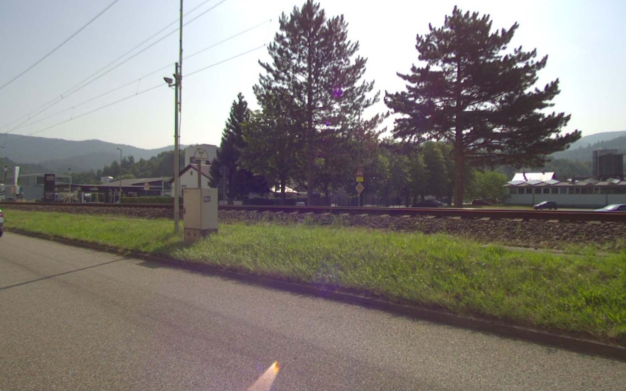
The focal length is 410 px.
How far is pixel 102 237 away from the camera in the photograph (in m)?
12.0

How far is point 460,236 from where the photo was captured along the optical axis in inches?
316

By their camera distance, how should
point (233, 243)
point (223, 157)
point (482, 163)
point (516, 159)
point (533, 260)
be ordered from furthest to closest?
point (223, 157)
point (482, 163)
point (516, 159)
point (233, 243)
point (533, 260)

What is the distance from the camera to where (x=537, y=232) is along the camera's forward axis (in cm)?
754

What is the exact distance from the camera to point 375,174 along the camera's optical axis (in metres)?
50.4

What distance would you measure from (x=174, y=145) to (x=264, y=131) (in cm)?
2305

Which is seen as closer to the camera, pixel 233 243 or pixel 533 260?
pixel 533 260

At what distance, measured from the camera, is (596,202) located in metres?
76.4

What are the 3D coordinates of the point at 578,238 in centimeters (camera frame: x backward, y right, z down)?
(-700, 451, 70)

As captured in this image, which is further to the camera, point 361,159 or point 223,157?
point 223,157

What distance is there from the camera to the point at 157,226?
13.3 m

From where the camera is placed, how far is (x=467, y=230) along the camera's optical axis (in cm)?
827

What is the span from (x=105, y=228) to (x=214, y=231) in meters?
5.78

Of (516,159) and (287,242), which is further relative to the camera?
(516,159)

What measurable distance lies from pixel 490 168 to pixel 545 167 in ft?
10.3

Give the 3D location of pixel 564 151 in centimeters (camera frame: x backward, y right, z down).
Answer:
(-2445, 1501, -253)

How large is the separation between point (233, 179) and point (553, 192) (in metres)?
66.4

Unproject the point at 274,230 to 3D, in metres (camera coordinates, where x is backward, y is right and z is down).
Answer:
(-9.48, -0.89, 0.80)

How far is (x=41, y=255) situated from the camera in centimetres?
1017

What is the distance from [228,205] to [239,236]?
36928mm

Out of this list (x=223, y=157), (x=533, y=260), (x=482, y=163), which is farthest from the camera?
(x=223, y=157)

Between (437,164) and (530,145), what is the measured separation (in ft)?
149

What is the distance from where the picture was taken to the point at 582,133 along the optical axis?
73.3 ft
